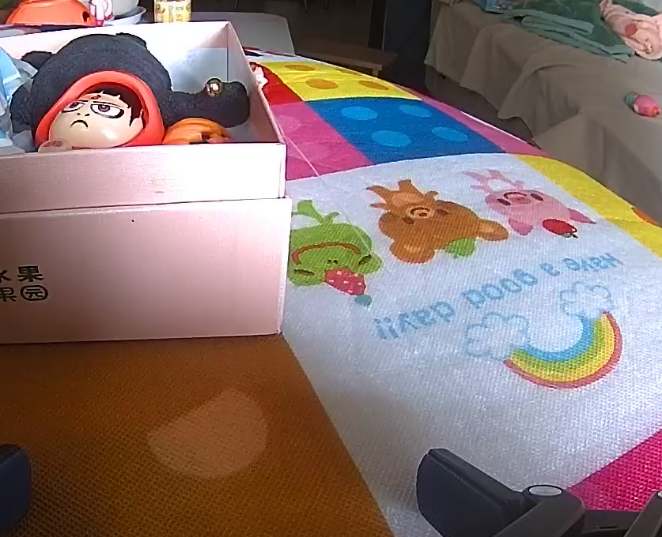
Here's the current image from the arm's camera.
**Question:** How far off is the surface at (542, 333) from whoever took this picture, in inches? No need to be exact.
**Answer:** 8 inches

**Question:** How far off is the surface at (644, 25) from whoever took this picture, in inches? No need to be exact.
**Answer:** 51 inches

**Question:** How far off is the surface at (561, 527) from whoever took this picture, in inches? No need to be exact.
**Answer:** 3 inches

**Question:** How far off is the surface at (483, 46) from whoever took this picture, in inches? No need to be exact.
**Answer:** 55 inches

